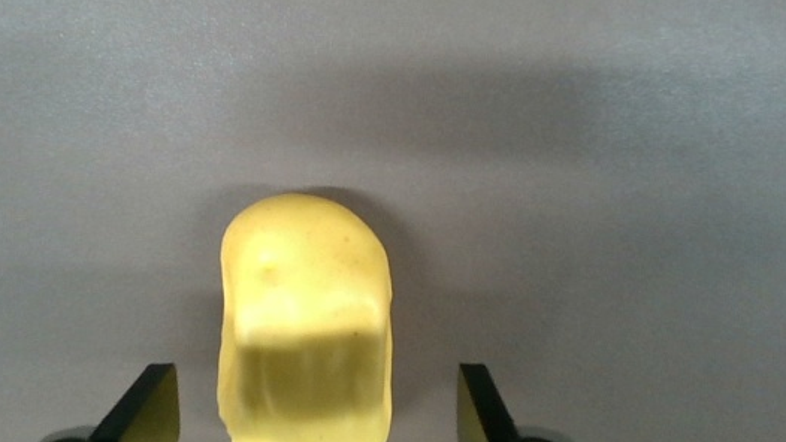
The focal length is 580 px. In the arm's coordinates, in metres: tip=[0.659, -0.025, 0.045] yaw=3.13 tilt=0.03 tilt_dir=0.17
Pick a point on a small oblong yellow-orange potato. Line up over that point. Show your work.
Small oblong yellow-orange potato: pixel (305, 400)
Where the gripper would land: (317, 410)
Error right in the picture ≈ -0.002 m
Error up in the picture ≈ 0.006 m
Picture right, in the arm's axes = (cos(yaw), sin(yaw)) = (cos(3.13), sin(3.13)) = (-1.000, 0.012)
Picture up, in the arm's axes = (-sin(yaw), cos(yaw)) = (-0.012, -1.000)
Move = error right × picture right + error up × picture up = -0.002 × (-1.000, 0.012) + 0.006 × (-0.012, -1.000) = (0.002, -0.006) m
Goal = tip + move = (0.659, -0.025) + (0.002, -0.006) = (0.661, -0.031) m
Distance to move = √(0.002² + (-0.006)²) = 0.006 m
Lined up before the move (within 0.02 m)? 0.006 < 0.02, so yes
